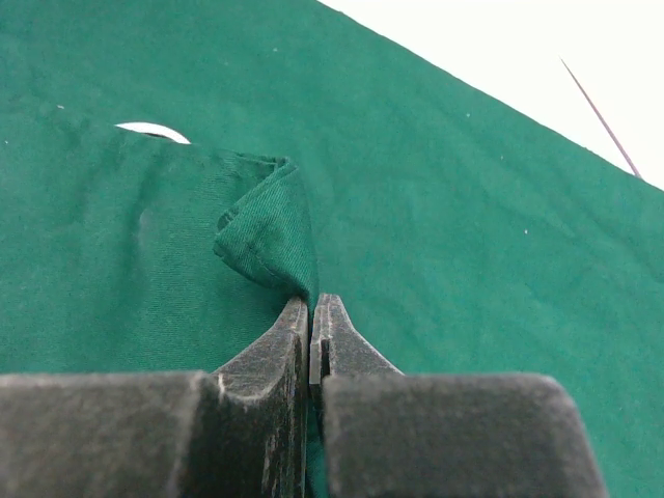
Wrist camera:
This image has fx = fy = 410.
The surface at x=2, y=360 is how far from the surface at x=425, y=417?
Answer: 177 millimeters
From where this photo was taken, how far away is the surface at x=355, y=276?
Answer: 245 millimeters
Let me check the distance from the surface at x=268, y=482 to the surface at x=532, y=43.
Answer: 471 millimeters
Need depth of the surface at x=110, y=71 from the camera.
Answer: 269 millimeters
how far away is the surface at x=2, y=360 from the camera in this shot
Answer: 149 millimeters
